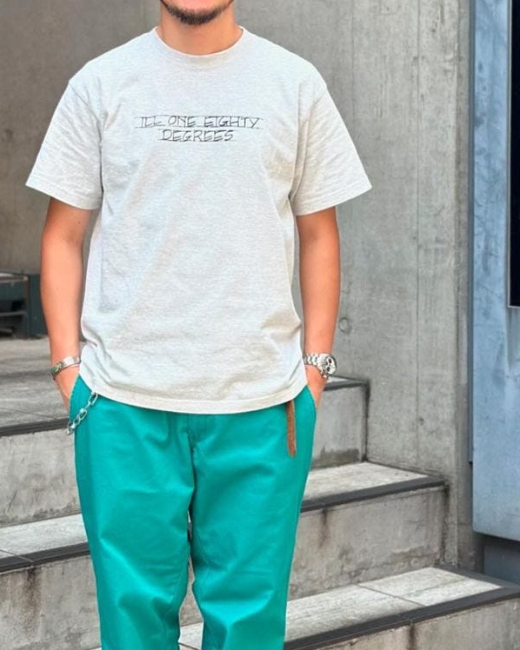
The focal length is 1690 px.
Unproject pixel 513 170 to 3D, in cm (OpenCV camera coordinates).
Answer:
(70, -42, 469)

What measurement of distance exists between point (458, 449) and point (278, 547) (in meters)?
1.68

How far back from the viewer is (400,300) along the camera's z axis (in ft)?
16.5

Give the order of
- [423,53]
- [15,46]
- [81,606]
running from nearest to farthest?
1. [81,606]
2. [423,53]
3. [15,46]

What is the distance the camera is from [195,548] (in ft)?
11.3

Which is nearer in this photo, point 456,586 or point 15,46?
point 456,586

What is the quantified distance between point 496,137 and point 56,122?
170cm

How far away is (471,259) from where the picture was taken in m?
4.85

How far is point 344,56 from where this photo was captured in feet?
16.7

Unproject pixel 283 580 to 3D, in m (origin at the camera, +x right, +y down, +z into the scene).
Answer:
(0.05, 0.52, 3.42)

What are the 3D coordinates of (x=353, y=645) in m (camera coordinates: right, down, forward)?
(0.24, 0.81, 4.27)

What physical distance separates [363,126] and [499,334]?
0.78 meters

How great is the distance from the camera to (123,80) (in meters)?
3.31

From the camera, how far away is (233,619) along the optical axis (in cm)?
338

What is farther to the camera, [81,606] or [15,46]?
[15,46]

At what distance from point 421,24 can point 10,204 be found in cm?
204

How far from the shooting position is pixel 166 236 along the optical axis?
3257 mm

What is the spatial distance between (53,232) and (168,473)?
540 mm

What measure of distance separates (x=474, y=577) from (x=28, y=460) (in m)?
1.38

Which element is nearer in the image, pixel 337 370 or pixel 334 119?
pixel 334 119

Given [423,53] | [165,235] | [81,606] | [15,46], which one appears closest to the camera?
[165,235]

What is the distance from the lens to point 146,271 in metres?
3.27

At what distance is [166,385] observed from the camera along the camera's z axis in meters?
3.28
